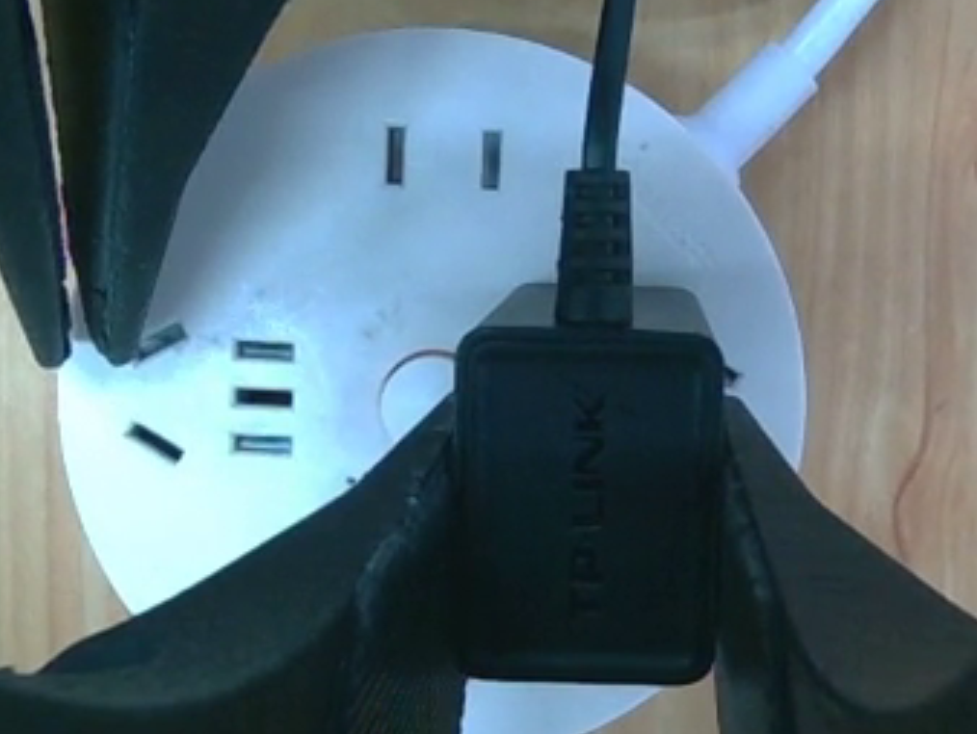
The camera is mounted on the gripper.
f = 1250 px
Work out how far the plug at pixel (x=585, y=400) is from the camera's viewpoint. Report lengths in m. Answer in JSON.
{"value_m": 0.118}
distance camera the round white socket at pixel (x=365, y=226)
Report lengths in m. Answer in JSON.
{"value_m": 0.166}
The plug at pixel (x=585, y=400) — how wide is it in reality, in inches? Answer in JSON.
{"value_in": 1.0}
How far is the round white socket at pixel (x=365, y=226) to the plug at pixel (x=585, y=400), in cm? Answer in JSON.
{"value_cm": 6.0}
